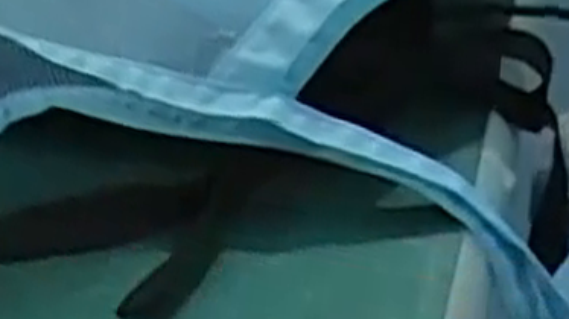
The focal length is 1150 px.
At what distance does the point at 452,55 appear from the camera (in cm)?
62.5

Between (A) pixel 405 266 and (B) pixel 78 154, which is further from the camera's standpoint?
(B) pixel 78 154

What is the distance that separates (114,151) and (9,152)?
63 millimetres

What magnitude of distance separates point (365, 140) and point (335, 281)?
68 millimetres

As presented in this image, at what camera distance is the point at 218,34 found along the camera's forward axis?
57.7 cm

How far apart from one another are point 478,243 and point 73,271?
7.50 inches

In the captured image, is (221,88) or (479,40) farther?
(479,40)

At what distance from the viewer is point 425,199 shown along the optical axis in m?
0.545

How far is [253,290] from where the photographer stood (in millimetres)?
532

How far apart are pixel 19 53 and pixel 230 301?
0.516 ft

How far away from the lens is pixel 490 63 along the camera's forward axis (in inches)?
24.61

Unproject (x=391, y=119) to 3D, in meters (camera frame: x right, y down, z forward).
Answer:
(0.058, -0.022, 0.634)

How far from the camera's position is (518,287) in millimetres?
564

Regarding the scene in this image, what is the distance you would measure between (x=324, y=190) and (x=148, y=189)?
8.6 centimetres

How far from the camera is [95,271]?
54.6 centimetres

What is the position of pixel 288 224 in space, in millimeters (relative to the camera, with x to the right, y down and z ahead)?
(2, 31, 559)

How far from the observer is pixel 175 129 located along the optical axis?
56.5cm

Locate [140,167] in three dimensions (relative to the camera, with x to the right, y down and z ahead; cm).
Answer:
(-7.4, 0.4, 58.7)

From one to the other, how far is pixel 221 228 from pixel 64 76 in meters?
0.107

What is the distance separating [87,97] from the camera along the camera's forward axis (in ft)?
1.847
